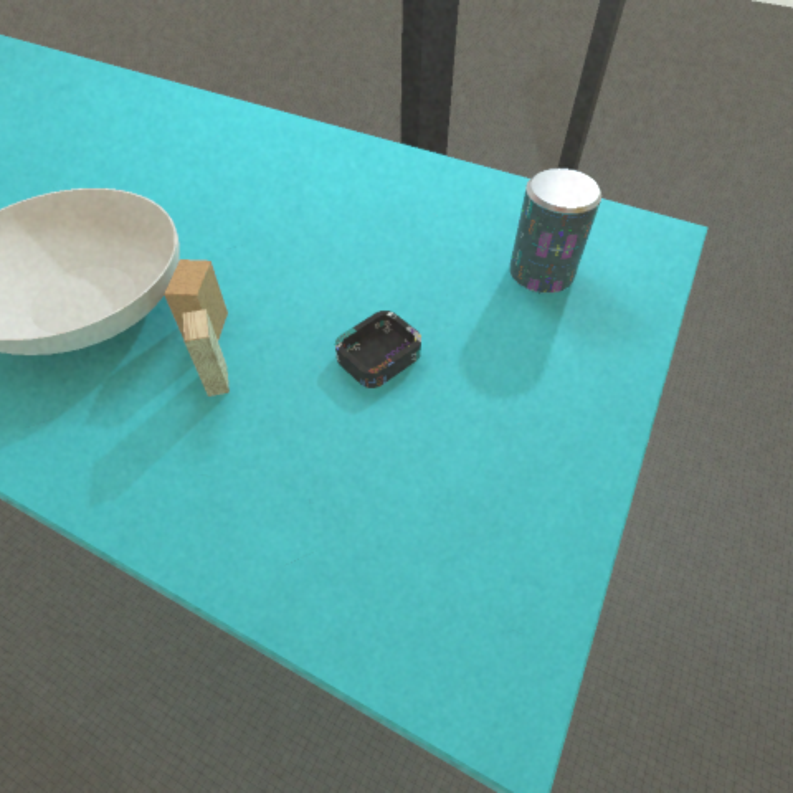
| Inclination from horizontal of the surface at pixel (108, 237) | 32° |
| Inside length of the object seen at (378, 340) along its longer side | 62 millimetres |
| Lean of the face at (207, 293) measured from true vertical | 1° |
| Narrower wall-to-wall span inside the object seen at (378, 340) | 49 millimetres |
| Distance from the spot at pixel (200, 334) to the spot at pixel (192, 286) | 71 millimetres |
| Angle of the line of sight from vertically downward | 37° |
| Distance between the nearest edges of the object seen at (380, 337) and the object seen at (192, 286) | 124 millimetres |
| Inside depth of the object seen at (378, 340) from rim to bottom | 16 millimetres |
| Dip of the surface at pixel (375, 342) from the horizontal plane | 1° |
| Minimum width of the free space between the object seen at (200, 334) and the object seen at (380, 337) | 107 millimetres |
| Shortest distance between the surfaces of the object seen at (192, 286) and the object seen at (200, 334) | 27 millimetres |
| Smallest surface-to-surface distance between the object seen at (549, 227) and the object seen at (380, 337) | 146 millimetres |
